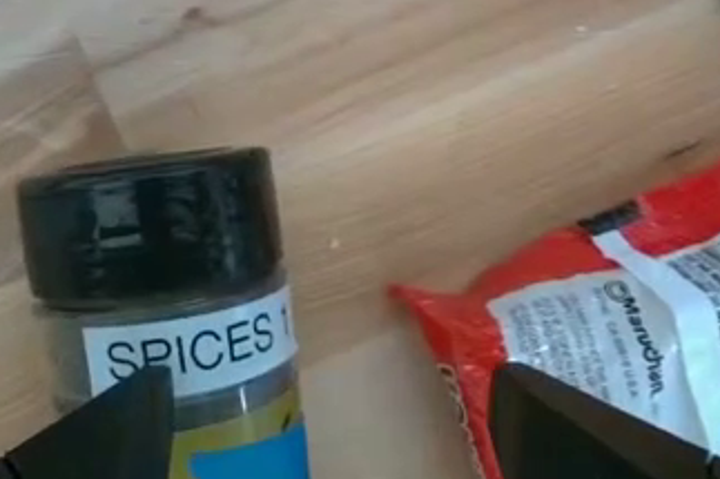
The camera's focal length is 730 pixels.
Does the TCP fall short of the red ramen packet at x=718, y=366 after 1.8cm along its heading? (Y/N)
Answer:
Y.
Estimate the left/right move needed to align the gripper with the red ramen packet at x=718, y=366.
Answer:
7.7cm right.
